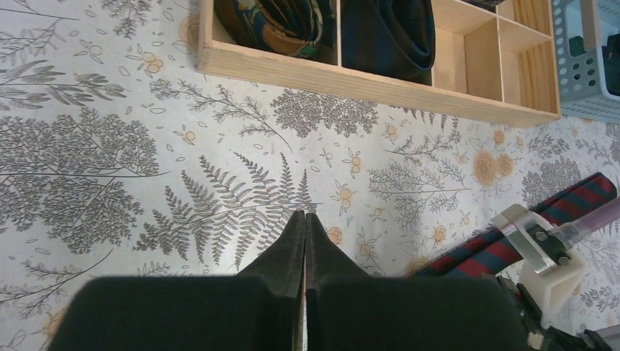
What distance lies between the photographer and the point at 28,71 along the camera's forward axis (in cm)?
22.3

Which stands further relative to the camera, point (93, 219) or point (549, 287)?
point (93, 219)

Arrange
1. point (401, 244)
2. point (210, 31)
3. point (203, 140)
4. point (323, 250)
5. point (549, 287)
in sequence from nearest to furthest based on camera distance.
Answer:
1. point (323, 250)
2. point (549, 287)
3. point (210, 31)
4. point (203, 140)
5. point (401, 244)

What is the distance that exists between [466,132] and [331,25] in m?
0.24

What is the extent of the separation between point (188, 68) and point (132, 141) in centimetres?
7.8

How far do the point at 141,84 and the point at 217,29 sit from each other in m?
0.08

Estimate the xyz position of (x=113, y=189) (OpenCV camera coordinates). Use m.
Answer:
(-0.150, 0.008, 0.237)

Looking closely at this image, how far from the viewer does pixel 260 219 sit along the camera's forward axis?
0.28 metres

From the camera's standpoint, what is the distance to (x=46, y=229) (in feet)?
0.71

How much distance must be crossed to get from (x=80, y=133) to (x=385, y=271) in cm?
29.9

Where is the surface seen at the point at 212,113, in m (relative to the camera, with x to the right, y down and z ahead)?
(-0.086, -0.057, 0.273)

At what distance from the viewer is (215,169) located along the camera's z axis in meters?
0.27

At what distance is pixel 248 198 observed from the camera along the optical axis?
0.28 meters

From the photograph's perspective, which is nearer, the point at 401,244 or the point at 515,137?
the point at 401,244

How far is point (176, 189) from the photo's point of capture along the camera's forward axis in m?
0.26

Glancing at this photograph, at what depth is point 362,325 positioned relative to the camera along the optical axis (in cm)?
3.1

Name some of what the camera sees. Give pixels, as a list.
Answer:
- tie (585, 197)

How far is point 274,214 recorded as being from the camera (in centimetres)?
28.7
